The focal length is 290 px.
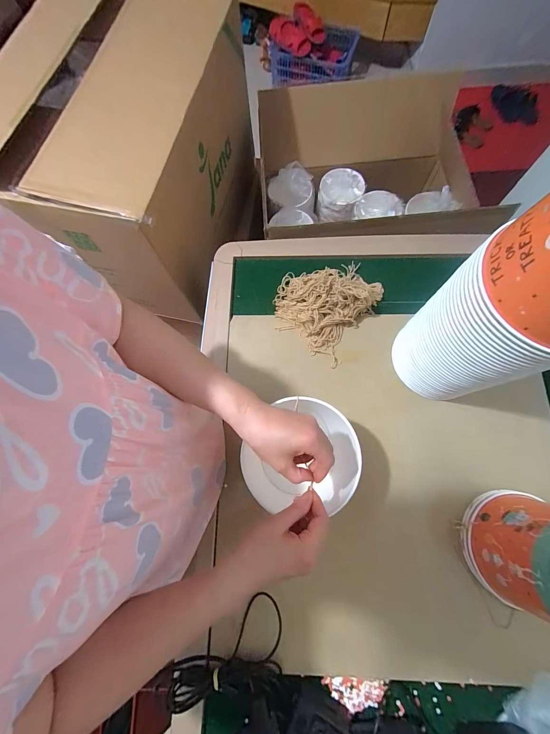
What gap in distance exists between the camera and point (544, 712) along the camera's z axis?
0.40 m

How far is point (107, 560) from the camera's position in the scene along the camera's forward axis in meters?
0.23

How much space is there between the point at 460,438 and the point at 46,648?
0.60 meters

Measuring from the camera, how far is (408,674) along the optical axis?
44.4cm

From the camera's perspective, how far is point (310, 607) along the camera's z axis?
0.50 m

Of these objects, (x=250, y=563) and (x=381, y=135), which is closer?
(x=250, y=563)

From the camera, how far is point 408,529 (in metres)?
0.53

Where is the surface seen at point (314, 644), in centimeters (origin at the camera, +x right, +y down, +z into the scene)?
(6.3, 44.3, 46.6)

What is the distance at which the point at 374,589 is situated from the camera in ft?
1.65

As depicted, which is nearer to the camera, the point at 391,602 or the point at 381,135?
the point at 391,602

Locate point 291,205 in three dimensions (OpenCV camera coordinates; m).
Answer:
(0.059, -0.578, 1.044)

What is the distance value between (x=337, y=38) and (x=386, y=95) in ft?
4.39

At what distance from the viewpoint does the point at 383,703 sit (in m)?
0.43

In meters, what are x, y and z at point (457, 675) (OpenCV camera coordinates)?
(0.273, 0.462, 0.438)

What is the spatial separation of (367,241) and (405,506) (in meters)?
0.54

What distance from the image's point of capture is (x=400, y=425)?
21.52 inches

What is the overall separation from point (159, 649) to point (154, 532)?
0.353 ft

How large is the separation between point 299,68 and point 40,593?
2447mm

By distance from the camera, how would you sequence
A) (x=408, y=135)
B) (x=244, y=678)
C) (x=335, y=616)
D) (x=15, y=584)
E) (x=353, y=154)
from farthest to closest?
(x=353, y=154) > (x=408, y=135) > (x=335, y=616) > (x=244, y=678) > (x=15, y=584)

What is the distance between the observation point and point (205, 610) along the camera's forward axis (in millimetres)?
289

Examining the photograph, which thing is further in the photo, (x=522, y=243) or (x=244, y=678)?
(x=244, y=678)

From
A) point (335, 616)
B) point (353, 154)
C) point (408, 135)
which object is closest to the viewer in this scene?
point (335, 616)

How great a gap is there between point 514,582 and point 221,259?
2.416 feet
